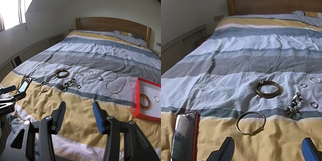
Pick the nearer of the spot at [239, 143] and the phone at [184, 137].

The spot at [239, 143]

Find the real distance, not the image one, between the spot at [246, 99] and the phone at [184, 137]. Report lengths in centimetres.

19.5 cm

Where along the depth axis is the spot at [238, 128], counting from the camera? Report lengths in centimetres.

27.4 cm

